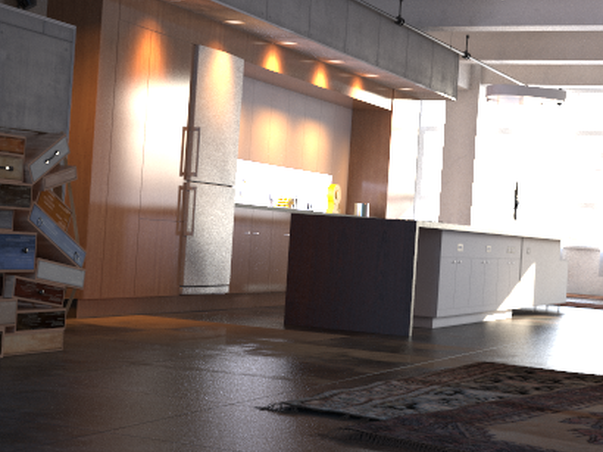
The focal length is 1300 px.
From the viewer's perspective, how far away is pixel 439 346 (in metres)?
9.96

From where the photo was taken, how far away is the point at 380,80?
1593 cm

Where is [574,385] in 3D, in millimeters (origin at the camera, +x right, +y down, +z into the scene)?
(1584, 922, 7631)

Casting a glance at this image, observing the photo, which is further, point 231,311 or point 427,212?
point 427,212

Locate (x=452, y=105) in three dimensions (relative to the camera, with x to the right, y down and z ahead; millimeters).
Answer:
(2539, -2038, 22058)

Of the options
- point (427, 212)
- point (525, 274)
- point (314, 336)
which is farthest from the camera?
point (427, 212)

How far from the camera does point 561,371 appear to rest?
27.7ft

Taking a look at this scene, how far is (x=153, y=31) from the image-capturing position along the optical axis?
11078 millimetres

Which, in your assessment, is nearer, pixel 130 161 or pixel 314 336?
pixel 314 336

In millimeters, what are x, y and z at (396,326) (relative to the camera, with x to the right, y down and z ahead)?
(787, 831, 10870)

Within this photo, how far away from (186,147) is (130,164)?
3.25 ft

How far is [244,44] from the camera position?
12724mm

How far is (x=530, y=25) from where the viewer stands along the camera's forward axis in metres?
15.8

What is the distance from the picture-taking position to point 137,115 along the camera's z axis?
35.8ft

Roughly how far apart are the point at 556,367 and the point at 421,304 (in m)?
3.13

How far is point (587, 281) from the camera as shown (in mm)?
23903

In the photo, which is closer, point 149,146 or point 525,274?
point 149,146

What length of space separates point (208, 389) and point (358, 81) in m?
9.60

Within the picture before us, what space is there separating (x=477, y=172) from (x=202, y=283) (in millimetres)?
10815

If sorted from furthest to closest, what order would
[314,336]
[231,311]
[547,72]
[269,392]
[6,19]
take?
[547,72]
[231,311]
[314,336]
[6,19]
[269,392]

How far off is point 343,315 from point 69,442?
652 cm

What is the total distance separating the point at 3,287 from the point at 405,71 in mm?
9065

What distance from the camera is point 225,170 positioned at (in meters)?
12.4
